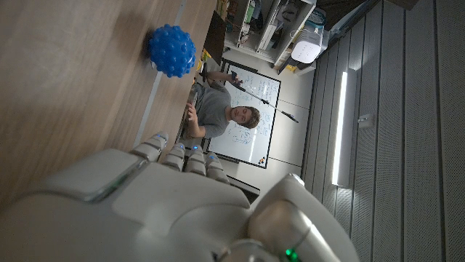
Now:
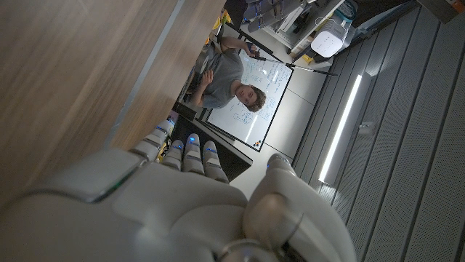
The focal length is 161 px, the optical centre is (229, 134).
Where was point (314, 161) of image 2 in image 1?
[322, 165]
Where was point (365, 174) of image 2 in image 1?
[378, 168]
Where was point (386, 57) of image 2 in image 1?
[364, 50]
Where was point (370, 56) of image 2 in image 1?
[350, 52]
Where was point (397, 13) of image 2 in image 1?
[363, 10]
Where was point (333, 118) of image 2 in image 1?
[331, 118]
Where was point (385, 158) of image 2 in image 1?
[392, 147]
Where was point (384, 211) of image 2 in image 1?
[409, 204]
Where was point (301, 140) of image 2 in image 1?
[304, 145]
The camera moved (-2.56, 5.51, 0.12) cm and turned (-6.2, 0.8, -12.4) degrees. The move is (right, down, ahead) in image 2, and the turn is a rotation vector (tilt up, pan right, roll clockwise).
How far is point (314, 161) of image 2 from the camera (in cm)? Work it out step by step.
Match in image 1: (322, 165)
Lens distortion: small
Without the rotation = (322, 165) rotated by (6.2, -0.8, 12.4) degrees = (310, 166)
Shift in y = 166 − 161 = 5 px, too small to triangulate
Depth by eye ≈ 209.5 cm
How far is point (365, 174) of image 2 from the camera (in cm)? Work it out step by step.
Match in image 1: (378, 168)
Lens distortion: small
Without the rotation = (378, 168) rotated by (6.2, -0.8, 12.4) degrees = (362, 180)
Shift in y = 180 − 174 = 6 px, too small to triangulate
Depth by eye ≈ 146.0 cm
